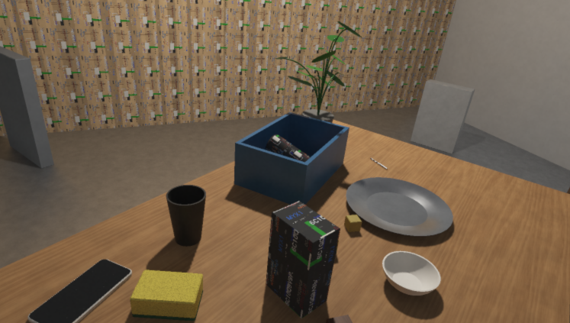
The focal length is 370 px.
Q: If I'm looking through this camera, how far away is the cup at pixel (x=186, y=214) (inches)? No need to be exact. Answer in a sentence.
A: Judging by eye, the cup at pixel (x=186, y=214) is 28 in from the camera.
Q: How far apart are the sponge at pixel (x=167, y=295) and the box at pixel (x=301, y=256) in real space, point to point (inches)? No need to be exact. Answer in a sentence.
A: The straight-line distance between the sponge at pixel (x=167, y=295) and the box at pixel (x=301, y=256) is 9 in.
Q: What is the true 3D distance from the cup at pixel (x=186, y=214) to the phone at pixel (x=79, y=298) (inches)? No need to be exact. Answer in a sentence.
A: Measured point to point, the cup at pixel (x=186, y=214) and the phone at pixel (x=79, y=298) are 9 in apart.
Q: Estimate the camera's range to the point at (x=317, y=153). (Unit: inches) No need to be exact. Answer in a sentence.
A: Relative to the camera, the point at (x=317, y=153) sits at a depth of 36 in.
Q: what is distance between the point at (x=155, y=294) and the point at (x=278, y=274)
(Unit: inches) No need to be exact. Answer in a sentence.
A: From the point at (x=155, y=294) to the point at (x=278, y=274) it is 8 in.
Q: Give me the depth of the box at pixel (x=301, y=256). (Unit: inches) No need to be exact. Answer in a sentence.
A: The range from the camera to the box at pixel (x=301, y=256) is 22 in.
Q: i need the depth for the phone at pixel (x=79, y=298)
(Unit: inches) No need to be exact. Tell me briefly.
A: The phone at pixel (x=79, y=298) sits 24 in from the camera.
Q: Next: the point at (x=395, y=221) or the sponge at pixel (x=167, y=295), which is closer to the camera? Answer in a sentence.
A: In this photo, of the point at (x=395, y=221) and the sponge at pixel (x=167, y=295), the one closer to the camera is the sponge at pixel (x=167, y=295).
